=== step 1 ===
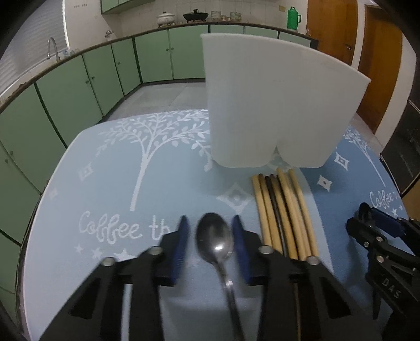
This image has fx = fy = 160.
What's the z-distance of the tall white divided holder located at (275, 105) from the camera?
Approx. 101 mm
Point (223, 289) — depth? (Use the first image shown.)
Approx. 94 mm
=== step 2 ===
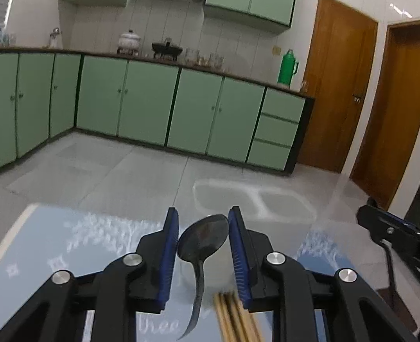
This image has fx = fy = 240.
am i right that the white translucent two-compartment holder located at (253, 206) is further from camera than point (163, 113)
No
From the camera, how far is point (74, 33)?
Approx. 2128 mm
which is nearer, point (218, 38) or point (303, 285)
Point (303, 285)
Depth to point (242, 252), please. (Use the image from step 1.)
Approx. 86 mm
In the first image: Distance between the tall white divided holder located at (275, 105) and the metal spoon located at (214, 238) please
Approx. 106 mm
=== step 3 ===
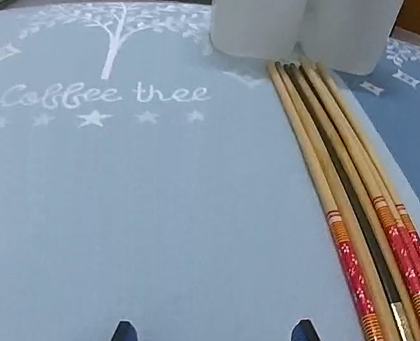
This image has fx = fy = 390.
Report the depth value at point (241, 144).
Approx. 206 mm
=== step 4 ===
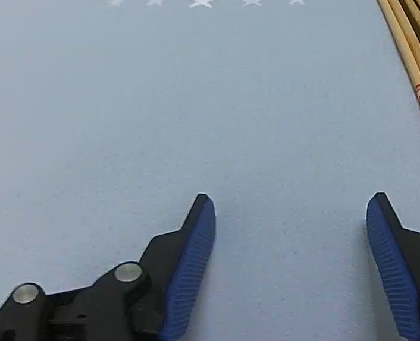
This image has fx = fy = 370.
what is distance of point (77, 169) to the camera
Approx. 145 mm
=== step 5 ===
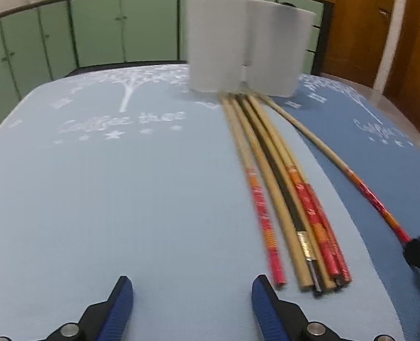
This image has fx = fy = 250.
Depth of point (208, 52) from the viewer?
Approx. 268 mm
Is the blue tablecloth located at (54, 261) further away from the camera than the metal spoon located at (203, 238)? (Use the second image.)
Yes
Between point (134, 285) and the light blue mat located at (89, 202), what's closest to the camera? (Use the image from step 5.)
Point (134, 285)
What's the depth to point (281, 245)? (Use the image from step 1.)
Approx. 108 mm
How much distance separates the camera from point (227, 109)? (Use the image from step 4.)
Approx. 157 mm
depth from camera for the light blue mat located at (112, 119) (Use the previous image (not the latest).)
Approx. 158 mm
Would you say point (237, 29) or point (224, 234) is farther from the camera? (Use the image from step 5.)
Point (237, 29)
